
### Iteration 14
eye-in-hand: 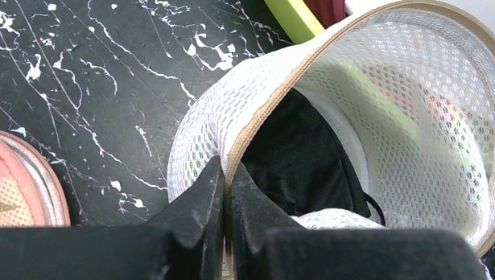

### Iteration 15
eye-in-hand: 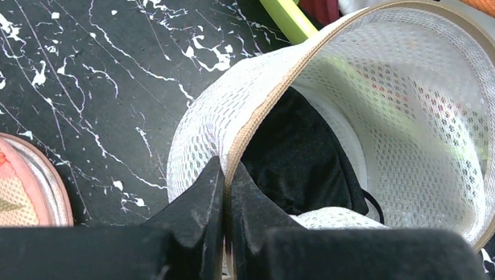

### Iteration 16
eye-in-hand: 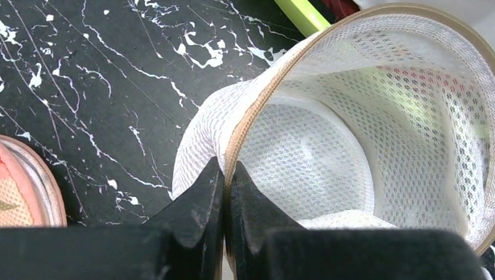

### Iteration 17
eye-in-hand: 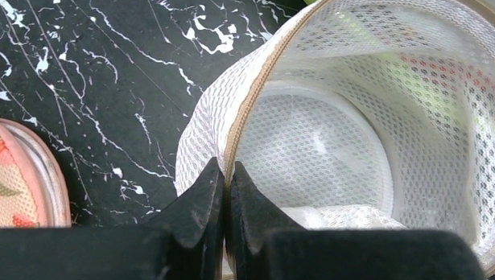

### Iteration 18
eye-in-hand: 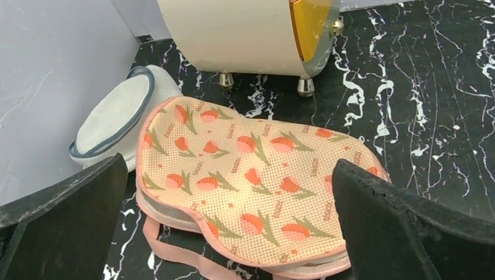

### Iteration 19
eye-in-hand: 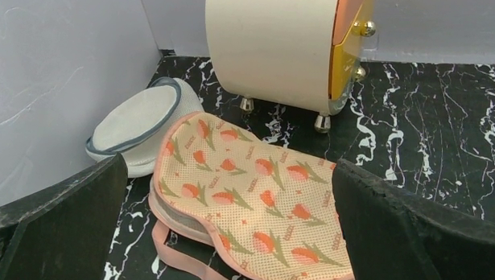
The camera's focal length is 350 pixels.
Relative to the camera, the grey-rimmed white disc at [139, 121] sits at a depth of 51.8 cm.
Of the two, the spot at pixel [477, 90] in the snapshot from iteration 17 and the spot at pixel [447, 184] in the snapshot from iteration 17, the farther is the spot at pixel [447, 184] in the snapshot from iteration 17.
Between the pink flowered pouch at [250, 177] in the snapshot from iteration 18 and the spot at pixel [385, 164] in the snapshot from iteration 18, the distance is 15.5 cm.
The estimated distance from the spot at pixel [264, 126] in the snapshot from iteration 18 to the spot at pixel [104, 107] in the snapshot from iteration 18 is 27.1 cm.
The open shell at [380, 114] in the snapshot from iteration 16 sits 20.7 cm from the camera.
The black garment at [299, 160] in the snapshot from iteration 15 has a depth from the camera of 26.6 cm.
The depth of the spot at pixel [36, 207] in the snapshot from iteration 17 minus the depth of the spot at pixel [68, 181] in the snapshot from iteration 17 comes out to -3.6 cm.
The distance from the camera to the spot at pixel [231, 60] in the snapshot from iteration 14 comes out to 29.3 cm.
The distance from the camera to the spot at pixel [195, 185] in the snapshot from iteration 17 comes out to 10.9 cm.
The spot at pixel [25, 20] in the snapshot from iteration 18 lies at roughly 46.2 cm from the camera.
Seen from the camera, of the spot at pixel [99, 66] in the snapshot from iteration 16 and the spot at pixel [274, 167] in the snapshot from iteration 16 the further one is the spot at pixel [99, 66] in the snapshot from iteration 16.
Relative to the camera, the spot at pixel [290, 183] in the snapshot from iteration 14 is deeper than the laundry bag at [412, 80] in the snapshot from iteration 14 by 7.0 cm.
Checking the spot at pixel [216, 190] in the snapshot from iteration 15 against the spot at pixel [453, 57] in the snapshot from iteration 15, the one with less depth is the spot at pixel [216, 190] in the snapshot from iteration 15.
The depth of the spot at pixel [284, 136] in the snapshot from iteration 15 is 26.4 cm.
